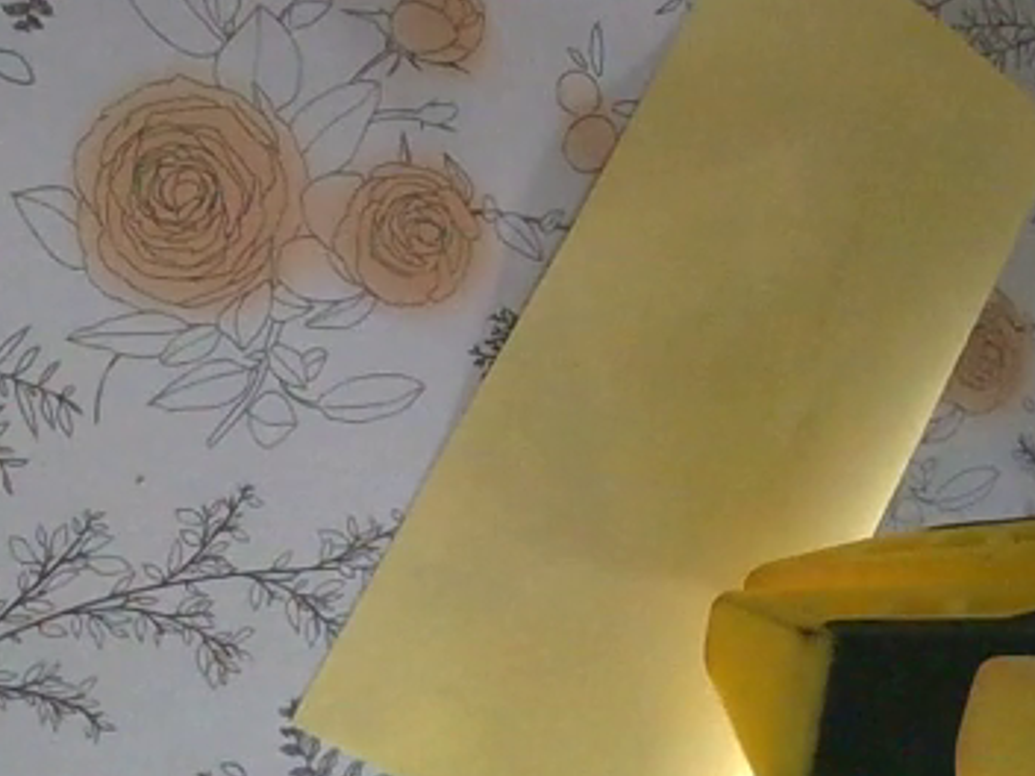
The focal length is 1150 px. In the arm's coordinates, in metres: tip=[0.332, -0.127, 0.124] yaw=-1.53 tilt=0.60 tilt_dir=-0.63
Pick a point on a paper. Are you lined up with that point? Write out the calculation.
Paper: at (710, 427)
Spot straight below the gripper: (132, 522)
Offset right in the image ≈ 0.119 m
Offset up in the image ≈ 0.010 m
Image right, in the arm's axes = (cos(yaw), sin(yaw)) = (cos(-1.53), sin(-1.53)) = (0.041, -0.999)
Image up, in the arm's axes = (-sin(yaw), cos(yaw)) = (0.999, 0.041)
Move = offset right × image right + offset up × image up = 0.119 × (0.041, -0.999) + 0.010 × (0.999, 0.041) = (0.015, -0.118) m
Goal = tip + move = (0.332, -0.127) + (0.015, -0.118) = (0.347, -0.245) m
Length of the move = √(0.015² + (-0.118)²) = 0.119 m
Lined up (within 0.02 m)? 0.119 ≥ 0.02, so no
